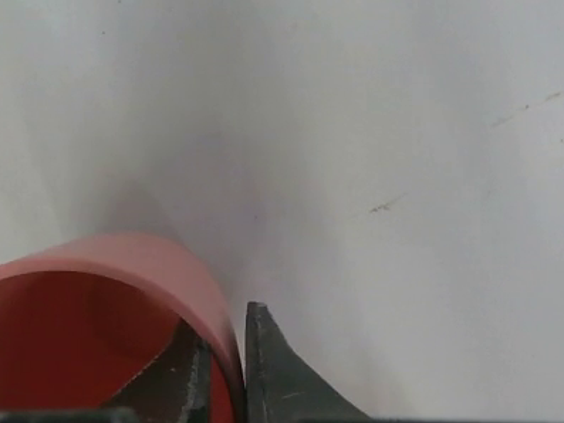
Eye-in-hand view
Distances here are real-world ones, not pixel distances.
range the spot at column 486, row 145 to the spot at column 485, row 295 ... 0.052 m.
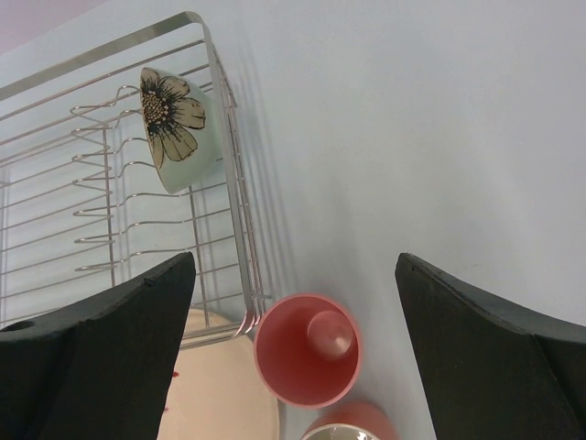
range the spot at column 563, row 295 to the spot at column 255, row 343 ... 0.263 m.
